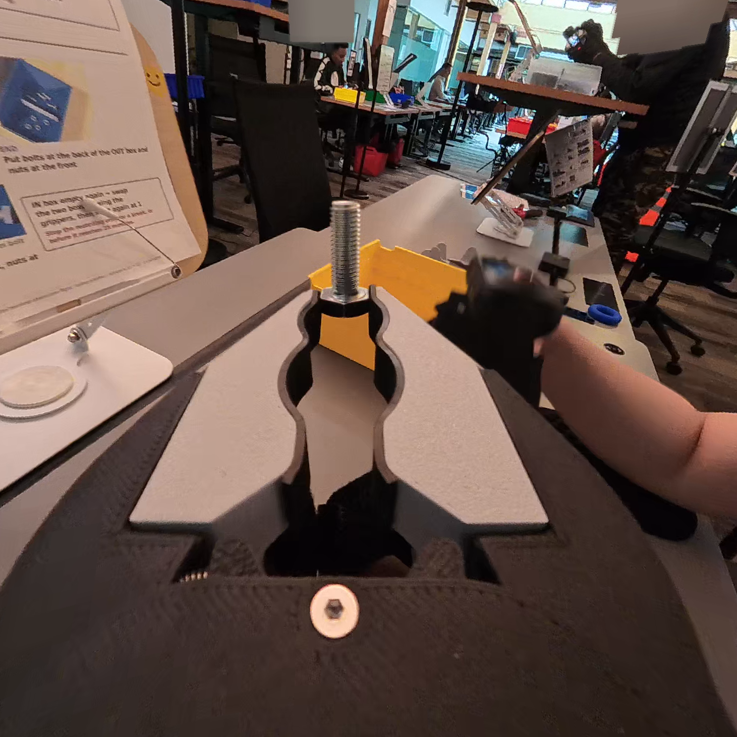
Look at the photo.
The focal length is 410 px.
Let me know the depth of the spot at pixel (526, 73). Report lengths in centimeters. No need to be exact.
About 170 cm

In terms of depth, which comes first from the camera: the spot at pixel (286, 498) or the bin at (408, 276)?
The spot at pixel (286, 498)

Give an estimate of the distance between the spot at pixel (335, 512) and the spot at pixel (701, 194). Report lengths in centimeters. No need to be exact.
About 282 cm

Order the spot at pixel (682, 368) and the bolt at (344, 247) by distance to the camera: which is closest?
The bolt at (344, 247)

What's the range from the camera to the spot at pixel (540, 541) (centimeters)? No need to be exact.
About 7 cm

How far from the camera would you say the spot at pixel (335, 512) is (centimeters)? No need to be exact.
About 32 cm

